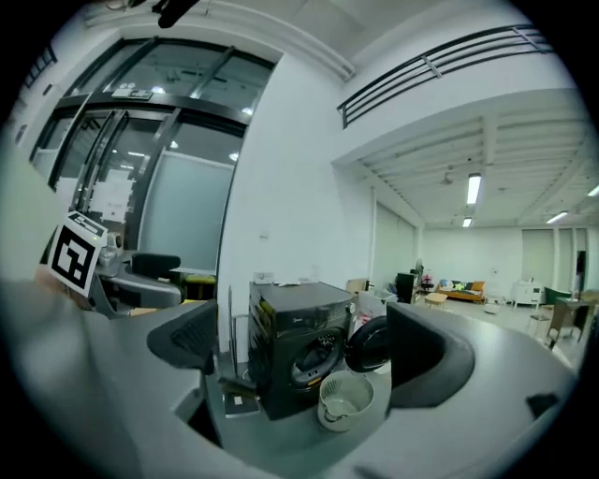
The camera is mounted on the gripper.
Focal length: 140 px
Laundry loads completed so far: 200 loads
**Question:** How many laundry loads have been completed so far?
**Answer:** So far, 200 loads have been completed.

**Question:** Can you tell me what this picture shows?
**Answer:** A fisheye view of a bright, white-walled room with a dark front-loading washing machine standing open, a light-coloured basket in front of it, and tall glass doors to the left.

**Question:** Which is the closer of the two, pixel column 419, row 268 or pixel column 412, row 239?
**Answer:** pixel column 419, row 268

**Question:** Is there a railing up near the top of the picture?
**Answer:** Yes, a dark metal railing runs along the upper right.

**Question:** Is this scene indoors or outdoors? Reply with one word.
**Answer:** Indoors

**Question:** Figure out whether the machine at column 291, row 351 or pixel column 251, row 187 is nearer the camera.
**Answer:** the machine at column 291, row 351

